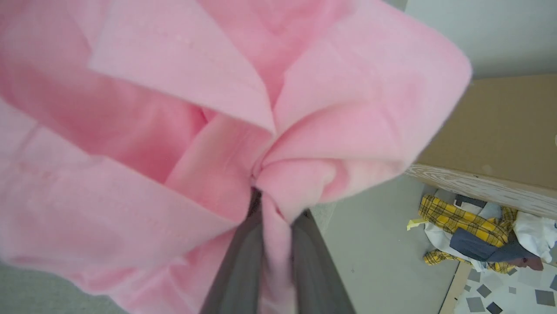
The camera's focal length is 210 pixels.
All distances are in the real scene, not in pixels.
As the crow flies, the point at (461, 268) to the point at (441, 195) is 0.721 m.
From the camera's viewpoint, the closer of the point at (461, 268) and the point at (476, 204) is the point at (476, 204).
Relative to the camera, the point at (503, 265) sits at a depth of 0.843 m.
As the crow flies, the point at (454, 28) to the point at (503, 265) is 0.985 m.
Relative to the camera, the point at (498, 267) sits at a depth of 0.845 m.
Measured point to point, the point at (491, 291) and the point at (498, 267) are 0.661 m apart.
